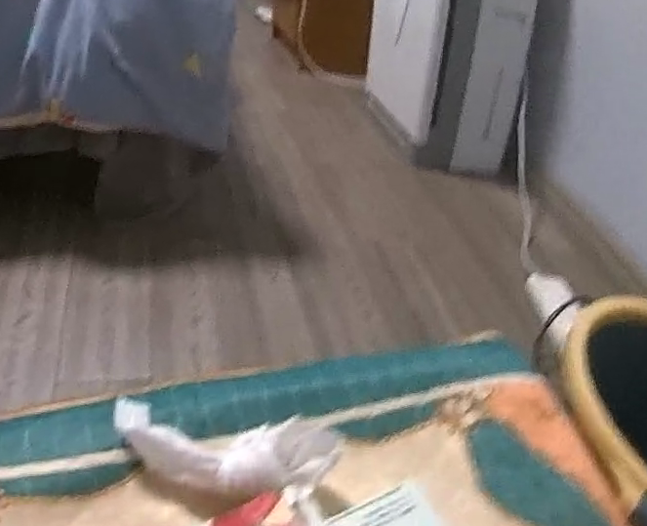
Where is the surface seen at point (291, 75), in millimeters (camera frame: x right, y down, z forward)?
(-72, -562, 1750)

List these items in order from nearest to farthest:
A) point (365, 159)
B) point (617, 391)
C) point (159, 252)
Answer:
point (617, 391)
point (159, 252)
point (365, 159)

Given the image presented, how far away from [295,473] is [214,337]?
1.508ft

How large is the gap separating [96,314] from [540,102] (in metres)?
1.044

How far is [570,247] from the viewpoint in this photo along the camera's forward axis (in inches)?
44.83

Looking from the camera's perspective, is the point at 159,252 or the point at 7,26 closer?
the point at 7,26

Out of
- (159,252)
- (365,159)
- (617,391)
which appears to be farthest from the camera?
(365,159)

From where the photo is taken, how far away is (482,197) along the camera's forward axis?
1.242 m

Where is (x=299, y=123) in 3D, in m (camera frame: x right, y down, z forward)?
(-0.046, -0.333, 1.416)

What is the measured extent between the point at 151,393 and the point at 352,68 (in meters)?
1.587

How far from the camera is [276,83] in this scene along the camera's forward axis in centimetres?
165.8

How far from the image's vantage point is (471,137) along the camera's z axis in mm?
1288

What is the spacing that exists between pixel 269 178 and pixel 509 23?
61.2 centimetres

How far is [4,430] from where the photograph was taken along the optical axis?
0.307 metres

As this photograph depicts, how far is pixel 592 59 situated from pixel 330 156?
23.77 inches

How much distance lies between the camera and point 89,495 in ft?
0.952

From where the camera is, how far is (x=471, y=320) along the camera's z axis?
880mm

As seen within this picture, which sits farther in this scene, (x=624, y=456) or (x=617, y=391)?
(x=617, y=391)

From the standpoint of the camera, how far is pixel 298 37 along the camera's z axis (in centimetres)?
176.3

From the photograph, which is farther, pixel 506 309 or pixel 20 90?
pixel 506 309

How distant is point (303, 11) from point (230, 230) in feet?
3.258

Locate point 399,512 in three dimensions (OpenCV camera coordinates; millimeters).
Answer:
(46, 131, 305)

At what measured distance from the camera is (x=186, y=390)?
0.360 meters
